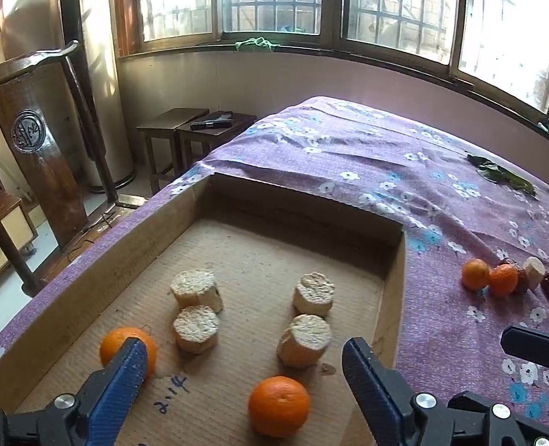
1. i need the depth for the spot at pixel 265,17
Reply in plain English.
Measured from the camera, the spot at pixel 265,17 is 4.5 feet away.
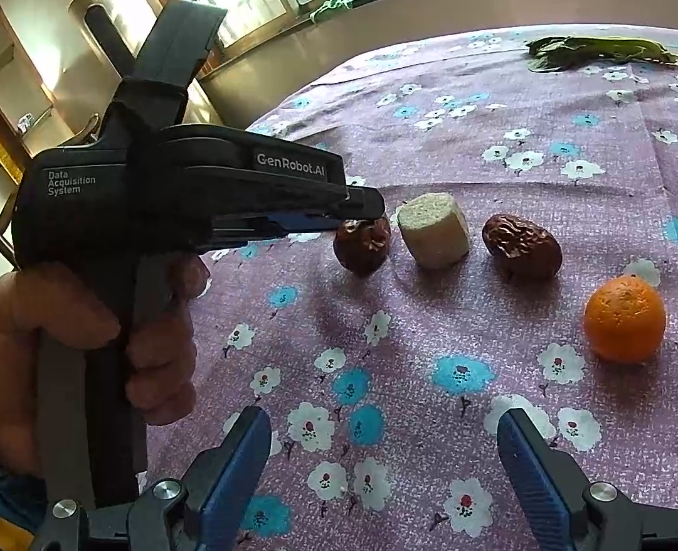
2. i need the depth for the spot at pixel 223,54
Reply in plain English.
Measured from the camera, the spot at pixel 223,54 is 6.1 feet away.
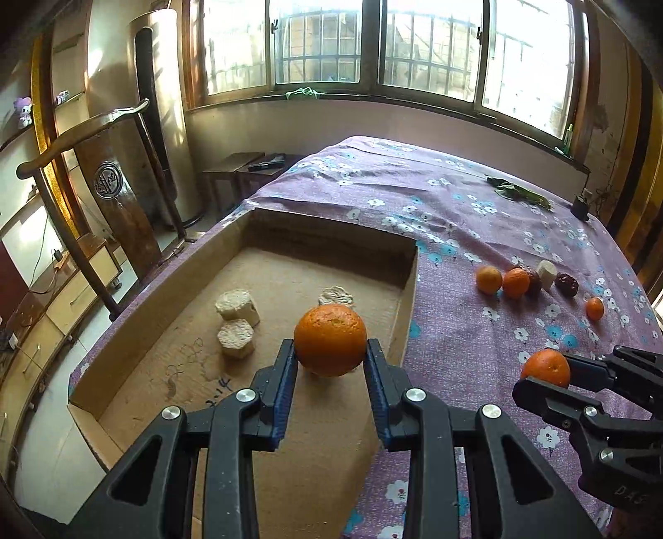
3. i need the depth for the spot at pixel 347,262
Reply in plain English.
Measured from the camera, the spot at pixel 347,262 is 0.9 feet away.
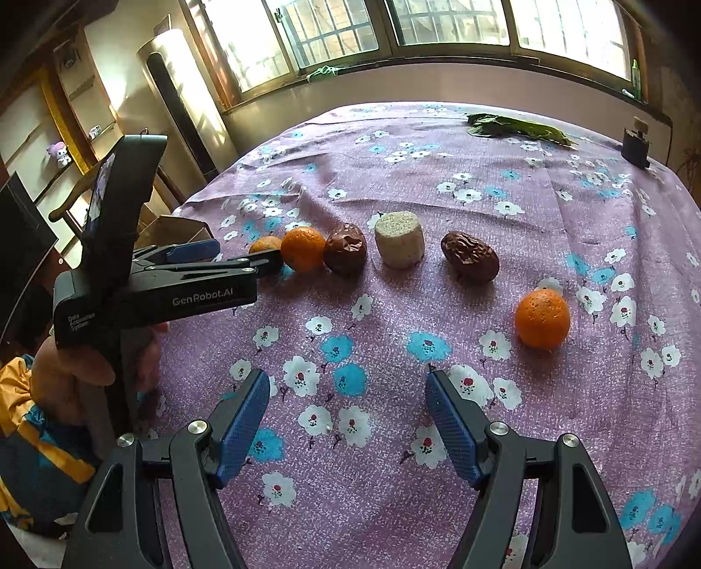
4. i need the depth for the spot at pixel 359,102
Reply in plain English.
Measured from the camera, the spot at pixel 359,102 is 3.7 feet away.
